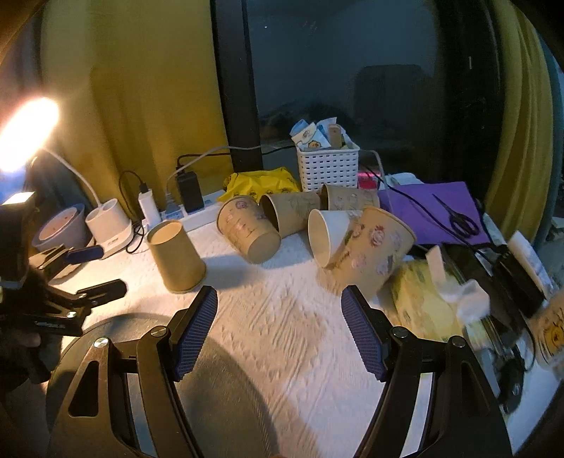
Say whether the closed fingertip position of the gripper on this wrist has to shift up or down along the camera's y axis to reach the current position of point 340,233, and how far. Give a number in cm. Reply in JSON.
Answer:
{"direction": "up", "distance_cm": 3.4}

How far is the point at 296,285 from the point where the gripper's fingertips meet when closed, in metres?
0.14

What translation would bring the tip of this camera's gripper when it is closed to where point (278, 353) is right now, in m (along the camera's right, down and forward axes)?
(-0.003, 0.084, 0.060)

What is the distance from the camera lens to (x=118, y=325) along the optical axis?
8.28 inches

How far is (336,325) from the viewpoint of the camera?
0.21 meters

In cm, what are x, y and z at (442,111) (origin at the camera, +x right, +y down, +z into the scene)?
(67.3, -50.0, 60.7)

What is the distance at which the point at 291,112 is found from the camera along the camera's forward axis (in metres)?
0.44

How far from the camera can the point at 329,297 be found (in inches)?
9.44

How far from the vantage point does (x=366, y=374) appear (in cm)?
15.8

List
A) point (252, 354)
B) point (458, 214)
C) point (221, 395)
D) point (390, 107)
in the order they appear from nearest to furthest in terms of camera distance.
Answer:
point (221, 395)
point (252, 354)
point (458, 214)
point (390, 107)

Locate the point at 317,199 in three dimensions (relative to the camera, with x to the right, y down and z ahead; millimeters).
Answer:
(58, -49, 331)

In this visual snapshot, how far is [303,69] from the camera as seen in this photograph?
0.39 m

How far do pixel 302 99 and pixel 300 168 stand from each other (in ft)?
0.70

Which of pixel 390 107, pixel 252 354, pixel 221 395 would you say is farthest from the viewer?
pixel 390 107

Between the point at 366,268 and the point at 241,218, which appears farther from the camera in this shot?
the point at 241,218

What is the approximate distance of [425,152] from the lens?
724 mm

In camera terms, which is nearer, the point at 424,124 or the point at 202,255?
the point at 202,255

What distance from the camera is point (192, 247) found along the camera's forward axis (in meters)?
0.27

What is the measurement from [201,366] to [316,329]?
125mm

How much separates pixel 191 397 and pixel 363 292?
0.658 feet

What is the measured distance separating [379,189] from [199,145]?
0.33m

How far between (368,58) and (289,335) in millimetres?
670

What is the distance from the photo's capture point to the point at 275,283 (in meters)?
0.27

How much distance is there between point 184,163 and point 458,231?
0.48 m

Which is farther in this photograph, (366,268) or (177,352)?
(366,268)

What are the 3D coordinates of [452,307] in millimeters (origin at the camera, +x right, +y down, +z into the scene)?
(163, 72, 147)

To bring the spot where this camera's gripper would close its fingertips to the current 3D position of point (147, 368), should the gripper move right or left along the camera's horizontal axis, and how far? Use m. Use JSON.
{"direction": "left", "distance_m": 0.045}
